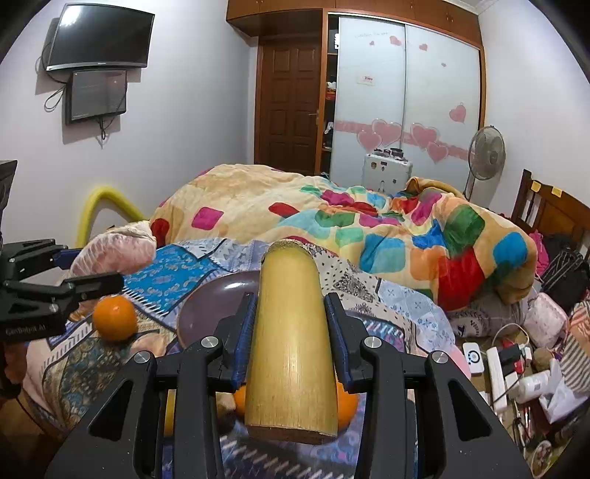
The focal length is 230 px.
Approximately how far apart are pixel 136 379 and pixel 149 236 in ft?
0.442

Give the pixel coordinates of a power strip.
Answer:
(497, 372)

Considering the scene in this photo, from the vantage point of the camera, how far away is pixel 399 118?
1.585 metres

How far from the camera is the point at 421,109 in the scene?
4.818 feet

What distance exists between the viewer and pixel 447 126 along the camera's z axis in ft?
4.715

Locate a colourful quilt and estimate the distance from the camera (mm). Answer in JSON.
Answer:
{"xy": [368, 228], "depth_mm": 610}

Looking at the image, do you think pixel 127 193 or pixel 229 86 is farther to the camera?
pixel 229 86

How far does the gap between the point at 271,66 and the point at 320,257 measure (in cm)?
273.2

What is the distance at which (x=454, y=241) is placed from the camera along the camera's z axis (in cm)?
53.0

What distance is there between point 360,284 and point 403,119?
1848 mm

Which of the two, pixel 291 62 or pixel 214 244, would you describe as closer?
pixel 214 244

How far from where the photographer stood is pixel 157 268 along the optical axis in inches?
14.64

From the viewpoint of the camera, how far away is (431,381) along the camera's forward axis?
53 mm

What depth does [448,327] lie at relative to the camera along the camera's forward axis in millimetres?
412

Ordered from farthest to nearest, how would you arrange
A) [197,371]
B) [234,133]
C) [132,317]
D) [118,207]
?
1. [234,133]
2. [118,207]
3. [132,317]
4. [197,371]

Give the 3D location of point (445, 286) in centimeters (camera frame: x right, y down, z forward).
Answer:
(37.4, 9.9, 44.4)

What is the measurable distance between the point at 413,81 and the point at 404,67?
0.146 meters

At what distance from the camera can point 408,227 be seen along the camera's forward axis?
0.761 metres

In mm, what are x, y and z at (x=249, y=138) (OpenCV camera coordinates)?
(-491, -1336, 2642)
